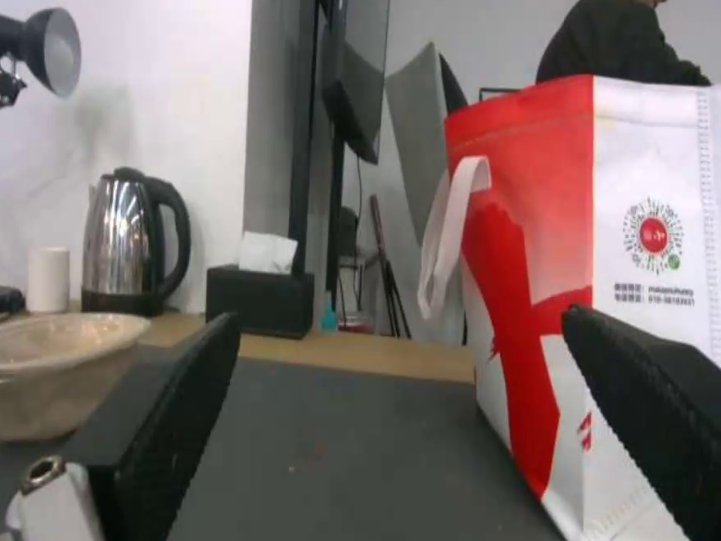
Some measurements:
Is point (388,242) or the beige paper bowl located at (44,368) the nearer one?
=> the beige paper bowl located at (44,368)
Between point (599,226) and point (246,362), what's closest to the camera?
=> point (599,226)
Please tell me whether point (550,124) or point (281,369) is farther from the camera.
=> point (281,369)
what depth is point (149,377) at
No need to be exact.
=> about 78 mm
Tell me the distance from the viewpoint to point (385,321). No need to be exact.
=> about 2932 mm
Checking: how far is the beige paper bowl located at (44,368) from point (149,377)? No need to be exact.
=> about 330 mm
